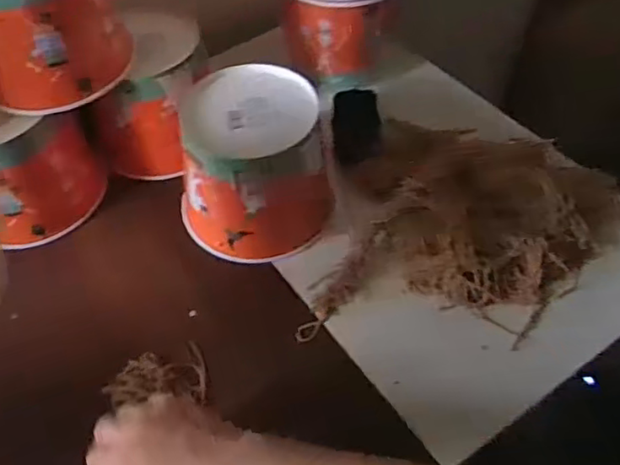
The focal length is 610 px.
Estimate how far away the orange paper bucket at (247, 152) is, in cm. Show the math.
Edge pixels: (253, 63), (253, 265)
Real size ~ 19.9 cm
Apparent size = 265 - 63 = 202 px
Distance = focal length * real size / apparent size = 610 * 19.9 / 202 = 60.1 cm
